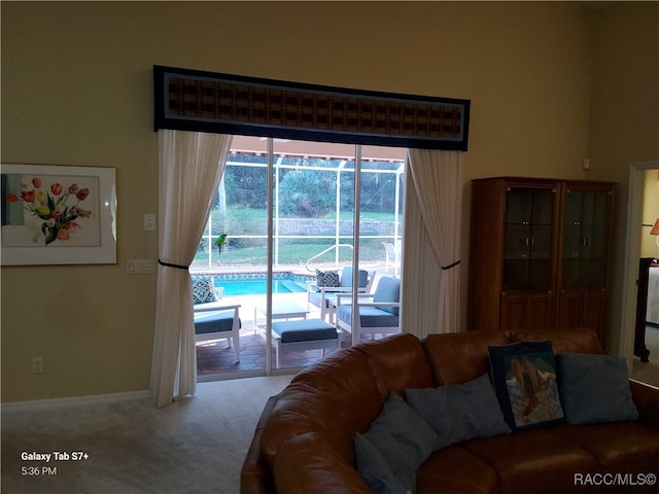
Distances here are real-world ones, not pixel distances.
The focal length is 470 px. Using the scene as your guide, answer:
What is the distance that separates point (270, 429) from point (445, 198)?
3370 mm

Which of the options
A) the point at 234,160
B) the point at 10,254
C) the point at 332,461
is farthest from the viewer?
the point at 234,160

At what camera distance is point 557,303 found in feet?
15.1

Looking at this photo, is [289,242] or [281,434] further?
[289,242]

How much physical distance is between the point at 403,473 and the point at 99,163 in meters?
3.11

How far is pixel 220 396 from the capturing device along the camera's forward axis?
3881mm

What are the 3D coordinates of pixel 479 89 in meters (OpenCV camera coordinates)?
(1.51, -1.60, 4.72)

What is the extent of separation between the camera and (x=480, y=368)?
2.79m

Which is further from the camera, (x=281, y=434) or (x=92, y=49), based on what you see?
(x=92, y=49)

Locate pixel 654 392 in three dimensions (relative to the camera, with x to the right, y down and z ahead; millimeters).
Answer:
(1920, 861, 2760)

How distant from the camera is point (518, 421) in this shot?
2.59m

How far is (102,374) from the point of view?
3746 millimetres

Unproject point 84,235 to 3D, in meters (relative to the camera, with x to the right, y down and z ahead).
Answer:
(-1.89, -0.09, 3.61)

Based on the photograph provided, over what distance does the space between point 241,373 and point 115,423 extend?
47.4 inches

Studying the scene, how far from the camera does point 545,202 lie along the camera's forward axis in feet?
15.0

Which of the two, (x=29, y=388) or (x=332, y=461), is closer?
(x=332, y=461)

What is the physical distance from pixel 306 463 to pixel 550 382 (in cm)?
186

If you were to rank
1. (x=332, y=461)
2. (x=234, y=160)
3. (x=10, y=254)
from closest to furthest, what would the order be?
(x=332, y=461), (x=10, y=254), (x=234, y=160)

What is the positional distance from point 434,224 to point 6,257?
3614 mm

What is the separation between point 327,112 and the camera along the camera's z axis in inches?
163

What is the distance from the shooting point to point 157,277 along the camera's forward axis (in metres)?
3.82

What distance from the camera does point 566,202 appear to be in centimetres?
460

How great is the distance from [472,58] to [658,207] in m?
4.06
